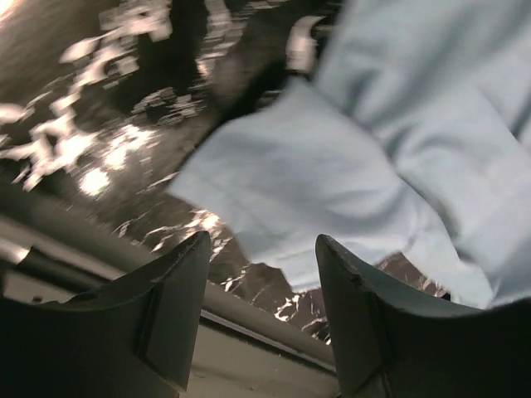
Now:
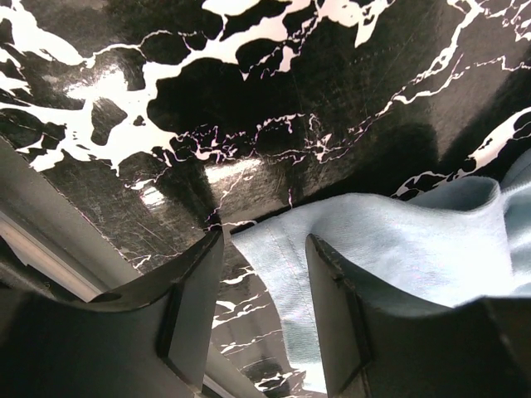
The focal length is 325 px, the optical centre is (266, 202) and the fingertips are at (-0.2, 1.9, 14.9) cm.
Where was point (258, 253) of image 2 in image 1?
[191, 193]
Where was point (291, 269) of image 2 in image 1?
[218, 195]
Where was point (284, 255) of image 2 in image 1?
[209, 189]
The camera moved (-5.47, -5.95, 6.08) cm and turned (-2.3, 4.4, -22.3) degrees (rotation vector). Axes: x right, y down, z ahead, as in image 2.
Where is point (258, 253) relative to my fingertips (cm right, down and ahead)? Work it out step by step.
Match in image 1: (191, 193)
Lens distortion: small
With the camera's turn undone = (191, 193) rotated by (2.3, -4.4, 22.3) degrees = (176, 147)
Shift in y = 147 − 253 = -106 px
Pixels from centre = 147 − 202 = -55 px
Depth = (focal length × move down − pixels from centre × move ahead) / shift = (325 × (-5.95) − (-55) × 6.08) / (-106) = (-1933.75 − (-334.4)) / (-106) = -1599.35 / (-106) = 15.1 cm
Right of the camera = (x − centre x) × depth / focal length = (258 − 266) × 15.1 / 325 = -0.4 cm
Down from the camera = (y − centre y) × depth / focal length = (253 − 202) × 15.1 / 325 = 2.4 cm
Offset = (right, down, depth) − fingertips = (-0.4, 2.4, 15.1) − (-0.2, 1.9, 14.9) = (-0.2, 0.5, 0.2) cm
Is that point where the fingertips would close? yes
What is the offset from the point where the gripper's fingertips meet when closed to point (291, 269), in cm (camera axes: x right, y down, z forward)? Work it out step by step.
Match in image 1: (218, 195)
Lens distortion: small
With the camera's turn undone = (218, 195) rotated by (2.3, -4.4, 22.3) degrees = (202, 159)
Shift in y = 159 − 269 = -110 px
Pixels from centre = 159 − 202 = -43 px
Depth = (focal length × move down − pixels from centre × move ahead) / shift = (325 × (-5.95) − (-43) × 6.08) / (-110) = (-1933.75 − (-261.44)) / (-110) = -1672.31 / (-110) = 15.2 cm
Right of the camera = (x − centre x) × depth / focal length = (291 − 266) × 15.2 / 325 = 1.2 cm
Down from the camera = (y − centre y) × depth / focal length = (269 − 202) × 15.2 / 325 = 3.1 cm
Offset = (right, down, depth) − fingertips = (1.2, 3.1, 15.2) − (-0.2, 1.9, 14.9) = (1.4, 1.2, 0.3) cm
Is that point where the fingertips would close? yes
